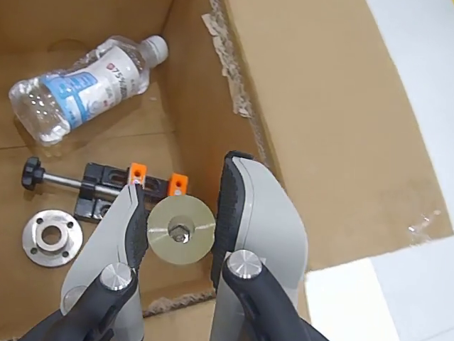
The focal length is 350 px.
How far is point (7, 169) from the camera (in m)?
0.351
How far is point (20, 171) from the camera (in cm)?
35.4
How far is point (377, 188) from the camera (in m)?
0.247
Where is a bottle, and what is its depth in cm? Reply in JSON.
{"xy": [53, 103], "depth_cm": 32.6}
